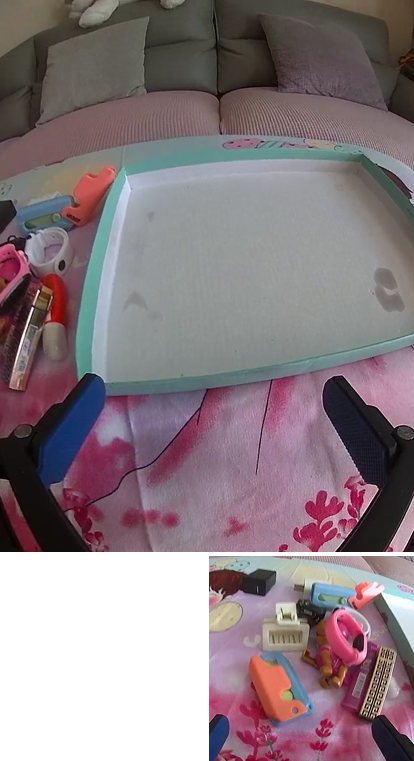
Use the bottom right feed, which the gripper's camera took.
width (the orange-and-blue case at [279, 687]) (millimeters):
40
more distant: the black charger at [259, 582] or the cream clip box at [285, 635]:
black charger
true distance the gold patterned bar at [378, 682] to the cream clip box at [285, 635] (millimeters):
110
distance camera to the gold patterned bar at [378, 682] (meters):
0.155
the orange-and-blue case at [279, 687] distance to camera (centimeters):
14.4
